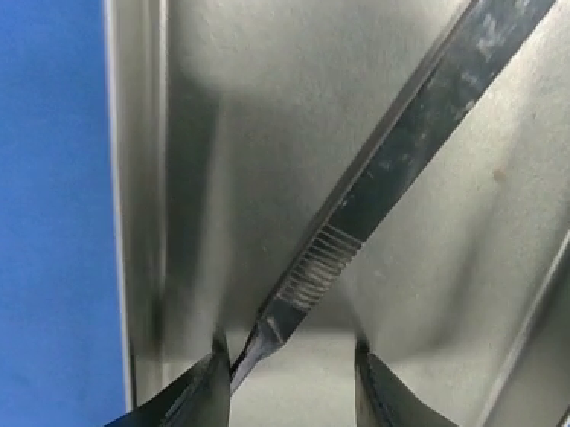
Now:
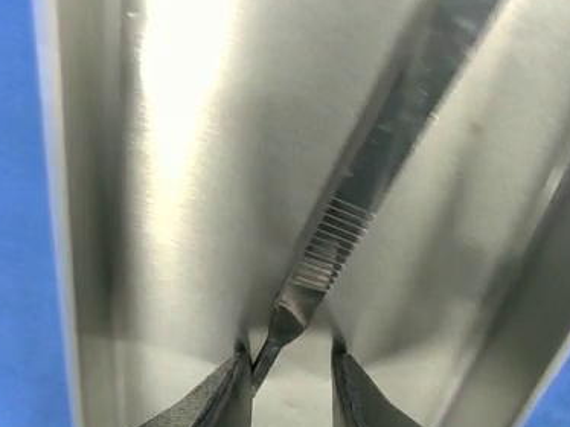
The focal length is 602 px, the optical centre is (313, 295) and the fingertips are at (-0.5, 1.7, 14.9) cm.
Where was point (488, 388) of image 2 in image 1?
[534, 390]
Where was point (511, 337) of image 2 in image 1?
[555, 340]
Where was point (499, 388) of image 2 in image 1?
[545, 390]
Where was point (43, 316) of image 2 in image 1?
[104, 326]
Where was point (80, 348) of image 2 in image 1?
[130, 360]
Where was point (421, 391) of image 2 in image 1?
[457, 393]
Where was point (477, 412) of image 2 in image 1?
[524, 415]
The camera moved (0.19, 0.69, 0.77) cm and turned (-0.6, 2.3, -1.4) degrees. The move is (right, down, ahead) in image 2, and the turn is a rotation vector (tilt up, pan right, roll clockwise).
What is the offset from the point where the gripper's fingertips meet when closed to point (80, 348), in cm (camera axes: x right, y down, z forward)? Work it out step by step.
Same point in image 1: (130, 360)
Lens distortion: small
Corrected for the turn = (130, 360) rotated by (0.6, -2.3, 1.4) degrees = (102, 350)
Disparity in x = 102 - 80 = 22 px
Pixels from centre = 102 - 313 = -211 px
Depth = (focal length * move right - pixels from centre * move ahead) / disparity = (602 * 0.19 - (-211) * 0.77) / 22 = (114.38 - (-162.47)) / 22 = 276.85 / 22 = 12.6 cm
Right of the camera = (x - centre x) * depth / focal length = (80 - 313) * 12.6 / 602 = -4.9 cm
Down from the camera = (y - centre y) * depth / focal length = (348 - 295) * 12.6 / 602 = 1.1 cm
Offset = (right, down, depth) - fingertips = (-4.9, 1.1, 12.6) - (-0.5, 1.7, 14.9) = (-4.4, -0.6, -2.3) cm
Would closing now pinch that exact spot? no
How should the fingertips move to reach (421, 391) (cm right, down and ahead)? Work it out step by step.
Same point in image 1: (457, 393)
Lens distortion: small
Corrected for the turn = (457, 393) rotated by (0.6, -2.3, 1.4) degrees = (429, 389)
Disparity in x = 429 - 421 = 8 px, too small to triangulate
Estimated depth ≈ 15.5 cm
Right of the camera = (x - centre x) * depth / focal length = (421 - 313) * 15.5 / 602 = 2.8 cm
Down from the camera = (y - centre y) * depth / focal length = (391 - 295) * 15.5 / 602 = 2.5 cm
Offset = (right, down, depth) - fingertips = (2.8, 2.5, 15.5) - (-0.5, 1.7, 14.9) = (3.3, 0.8, 0.6) cm
Would closing now pinch that exact spot? maybe
